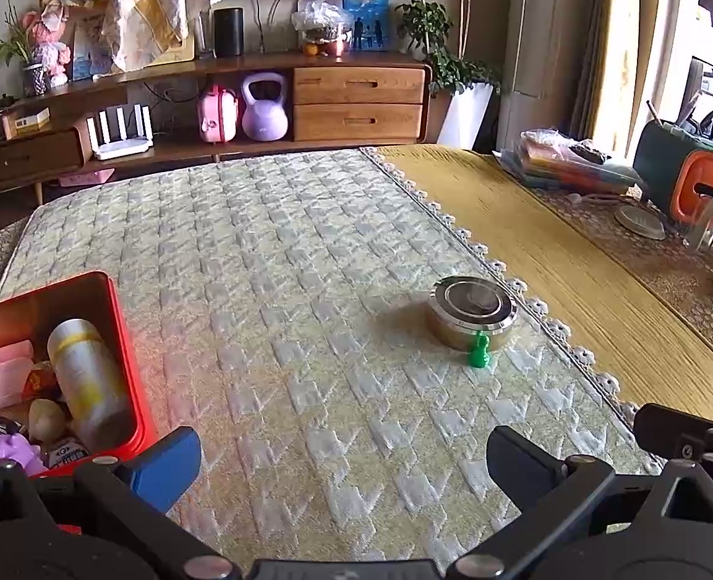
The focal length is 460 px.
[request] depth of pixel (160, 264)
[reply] From the viewpoint of this photo, pixel (160, 264) is 44.2 centimeters away.
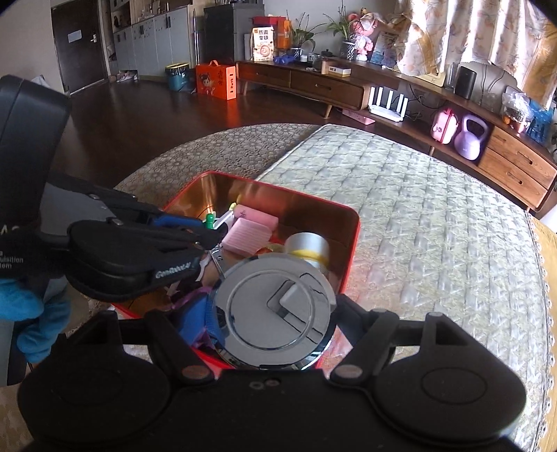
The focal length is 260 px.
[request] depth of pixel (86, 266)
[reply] From the viewpoint of this photo, pixel (86, 266) is 8.2 centimeters away.
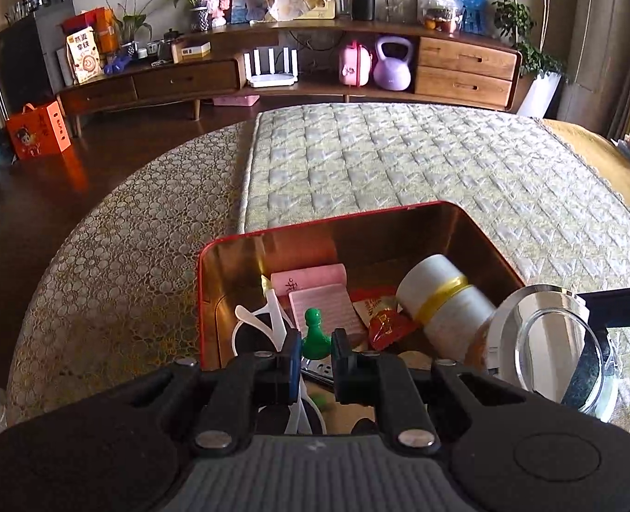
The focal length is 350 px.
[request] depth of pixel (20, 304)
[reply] From the viewpoint of this photo, pixel (20, 304) is 86.9 centimeters away.
